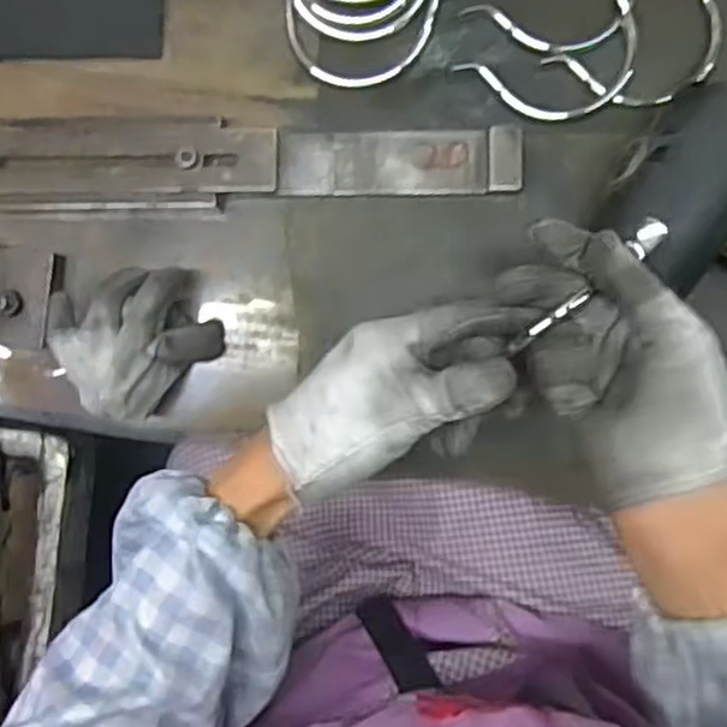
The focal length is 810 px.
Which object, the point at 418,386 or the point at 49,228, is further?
the point at 49,228

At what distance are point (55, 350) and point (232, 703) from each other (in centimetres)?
22.1

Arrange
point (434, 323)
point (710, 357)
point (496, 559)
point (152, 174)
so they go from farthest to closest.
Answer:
point (496, 559) → point (152, 174) → point (434, 323) → point (710, 357)

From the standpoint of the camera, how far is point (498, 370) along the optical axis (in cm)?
33.5

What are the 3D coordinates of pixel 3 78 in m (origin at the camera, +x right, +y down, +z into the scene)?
(-0.239, -0.189, 0.518)

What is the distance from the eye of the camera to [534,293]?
1.156 ft

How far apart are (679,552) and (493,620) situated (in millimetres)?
217

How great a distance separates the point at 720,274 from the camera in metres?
0.51

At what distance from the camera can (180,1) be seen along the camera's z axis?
0.53m

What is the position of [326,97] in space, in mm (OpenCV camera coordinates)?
(-24, -174, 523)

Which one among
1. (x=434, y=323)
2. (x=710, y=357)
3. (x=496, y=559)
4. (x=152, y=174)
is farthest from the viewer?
(x=496, y=559)

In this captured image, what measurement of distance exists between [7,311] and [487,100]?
330 millimetres

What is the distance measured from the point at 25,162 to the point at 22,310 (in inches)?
3.76

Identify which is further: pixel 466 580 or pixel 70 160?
pixel 466 580

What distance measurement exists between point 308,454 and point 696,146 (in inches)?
10.80

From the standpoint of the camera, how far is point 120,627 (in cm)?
36.2

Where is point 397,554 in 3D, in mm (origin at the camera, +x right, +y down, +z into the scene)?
(24, 139, 599)

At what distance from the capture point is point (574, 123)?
51.4 cm

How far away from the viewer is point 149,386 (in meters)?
0.49

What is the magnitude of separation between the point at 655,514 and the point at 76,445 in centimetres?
49.6

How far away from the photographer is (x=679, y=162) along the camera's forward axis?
448 millimetres

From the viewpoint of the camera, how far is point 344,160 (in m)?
0.51

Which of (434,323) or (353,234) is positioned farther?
(353,234)
